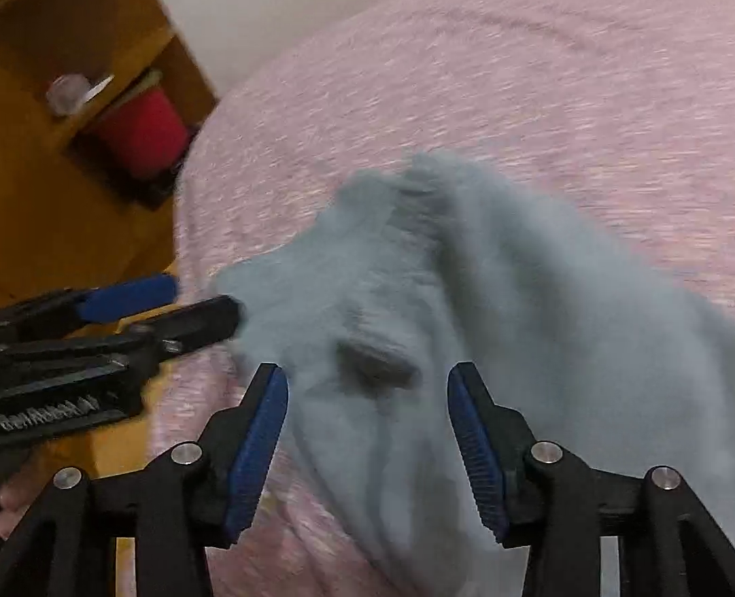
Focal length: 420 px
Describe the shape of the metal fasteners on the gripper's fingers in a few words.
Small and round
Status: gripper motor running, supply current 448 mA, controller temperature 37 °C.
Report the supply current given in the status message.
448 mA
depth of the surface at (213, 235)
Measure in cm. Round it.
24 centimeters
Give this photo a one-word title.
Fabric
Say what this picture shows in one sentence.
A black gripper with blue finger pads is held open over a crumpled grey-blue cloth lying on a pinkish fabric surface, with another gripper reaching in from the left.
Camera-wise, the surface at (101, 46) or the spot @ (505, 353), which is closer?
the spot @ (505, 353)
